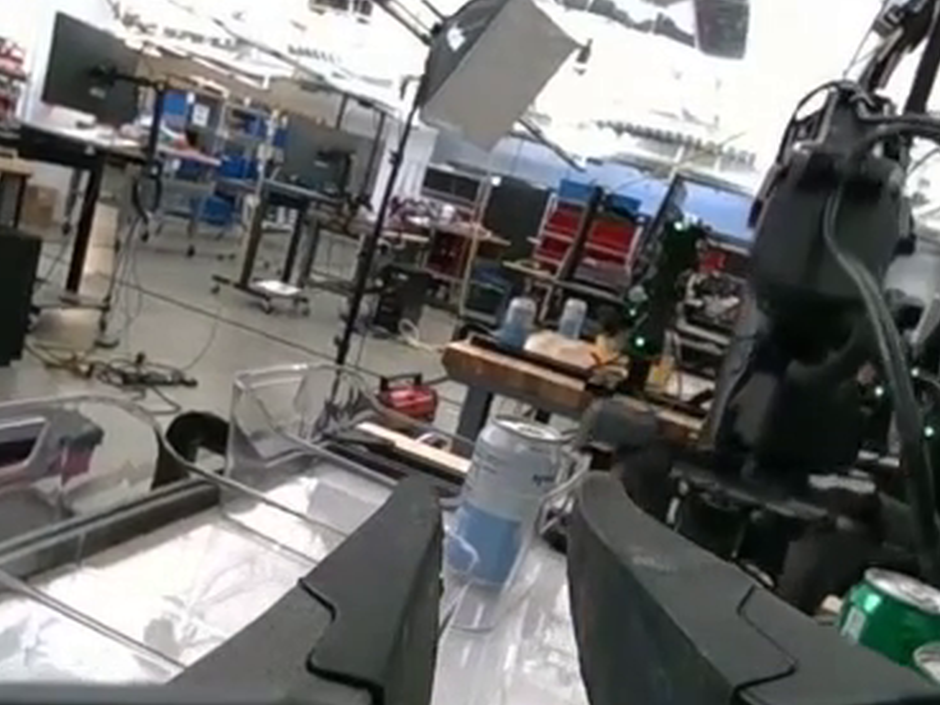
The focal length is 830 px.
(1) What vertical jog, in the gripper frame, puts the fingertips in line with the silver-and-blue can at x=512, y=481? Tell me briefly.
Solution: It's 19.9 centimetres down.
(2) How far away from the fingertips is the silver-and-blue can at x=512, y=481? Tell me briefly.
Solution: Around 44.9 centimetres to the silver-and-blue can at x=512, y=481.
